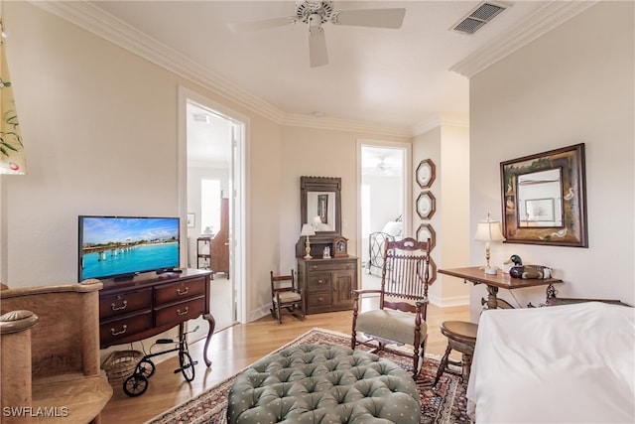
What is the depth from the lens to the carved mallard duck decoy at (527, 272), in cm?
223.0
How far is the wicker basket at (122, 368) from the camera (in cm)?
225.2
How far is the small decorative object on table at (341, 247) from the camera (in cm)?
460.5
